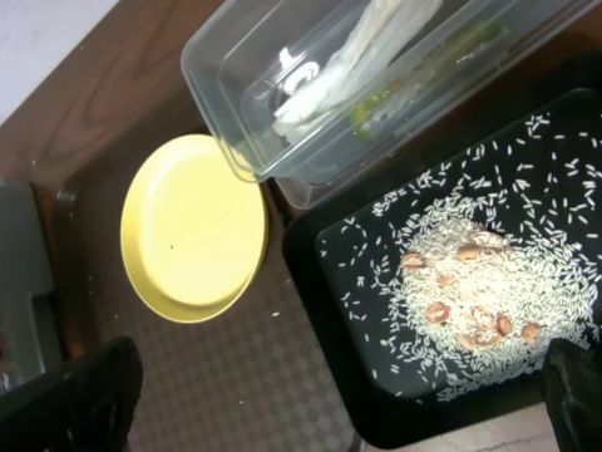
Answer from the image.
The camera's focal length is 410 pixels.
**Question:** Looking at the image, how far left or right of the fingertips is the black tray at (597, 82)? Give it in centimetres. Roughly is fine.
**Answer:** right: 18

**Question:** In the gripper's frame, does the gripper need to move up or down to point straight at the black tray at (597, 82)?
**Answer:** up

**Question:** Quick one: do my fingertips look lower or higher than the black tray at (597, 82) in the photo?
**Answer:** lower

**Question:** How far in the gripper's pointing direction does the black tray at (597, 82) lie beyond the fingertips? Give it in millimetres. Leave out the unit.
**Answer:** 218

